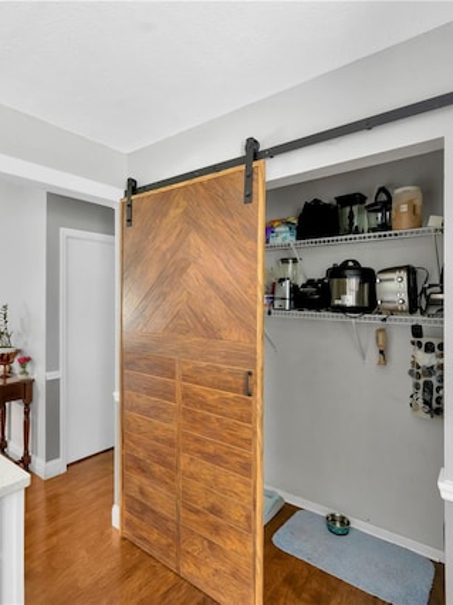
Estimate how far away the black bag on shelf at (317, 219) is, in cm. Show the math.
Edges: (297, 219), (338, 219)
True size ≈ 25.5 cm
Size in pixels = 338 - 297 = 41 px
Focal length ≈ 370 px
Depth = focal length * true size / size in pixels = 370 * 25.5 / 41 = 230.1 cm
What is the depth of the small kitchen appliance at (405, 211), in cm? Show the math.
Edges: (406, 186), (406, 230)
True size ≈ 22.7 cm
Size in pixels = 230 - 186 = 44 px
Depth = focal length * true size / size in pixels = 370 * 22.7 / 44 = 190.9 cm
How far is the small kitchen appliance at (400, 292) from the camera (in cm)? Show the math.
Edges: (397, 266), (397, 312)
True size ≈ 24.2 cm
Size in pixels = 312 - 266 = 46 px
Depth = focal length * true size / size in pixels = 370 * 24.2 / 46 = 194.7 cm
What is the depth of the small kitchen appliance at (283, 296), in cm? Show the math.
Edges: (284, 277), (284, 310)
True size ≈ 21.8 cm
Size in pixels = 310 - 277 = 33 px
Depth = focal length * true size / size in pixels = 370 * 21.8 / 33 = 244.4 cm
